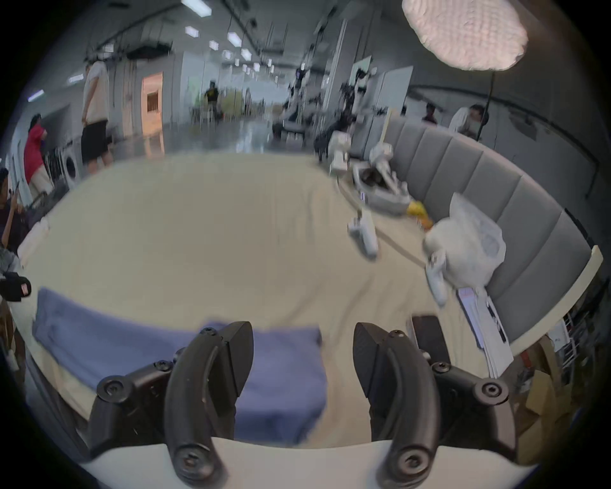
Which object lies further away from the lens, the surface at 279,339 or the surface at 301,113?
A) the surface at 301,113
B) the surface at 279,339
A
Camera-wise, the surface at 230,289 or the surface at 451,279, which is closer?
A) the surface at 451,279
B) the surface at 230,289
B
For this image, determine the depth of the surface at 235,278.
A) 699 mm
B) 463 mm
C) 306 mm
C
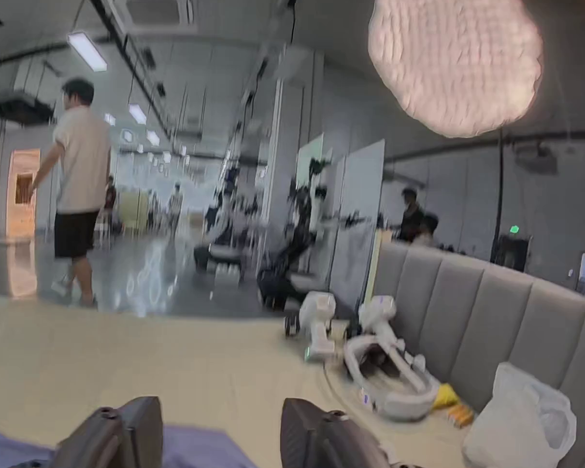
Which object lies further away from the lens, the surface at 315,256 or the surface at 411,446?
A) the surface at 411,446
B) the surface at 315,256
B
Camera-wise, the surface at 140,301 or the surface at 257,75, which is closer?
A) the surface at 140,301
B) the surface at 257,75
A
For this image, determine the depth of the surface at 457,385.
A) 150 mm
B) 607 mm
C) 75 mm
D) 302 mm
B
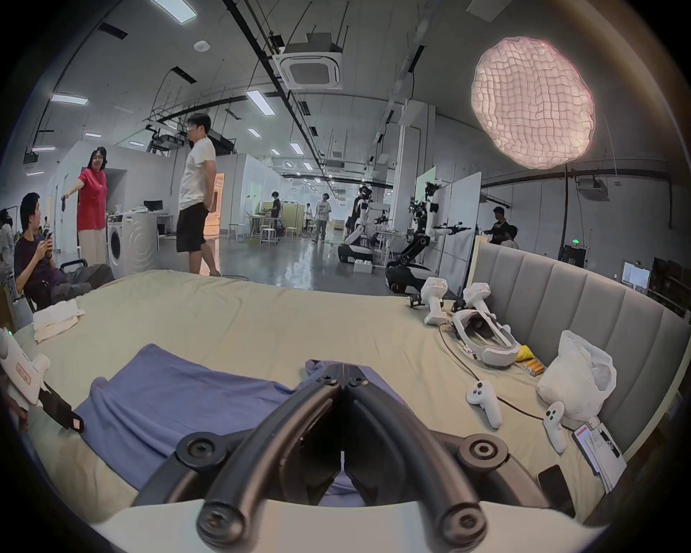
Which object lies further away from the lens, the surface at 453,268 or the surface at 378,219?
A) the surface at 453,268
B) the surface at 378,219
B
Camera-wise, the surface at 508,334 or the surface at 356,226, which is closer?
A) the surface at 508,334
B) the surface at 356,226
A
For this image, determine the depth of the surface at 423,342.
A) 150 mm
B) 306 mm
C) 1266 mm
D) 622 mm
D
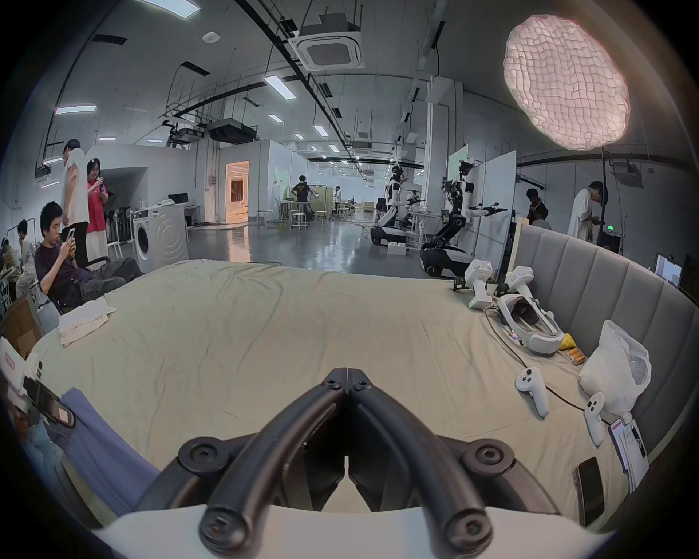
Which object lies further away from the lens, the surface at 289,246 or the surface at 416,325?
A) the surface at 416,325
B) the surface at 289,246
B
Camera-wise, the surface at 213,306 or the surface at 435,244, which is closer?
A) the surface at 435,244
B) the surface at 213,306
B
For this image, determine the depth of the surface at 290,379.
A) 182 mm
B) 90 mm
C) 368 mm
C
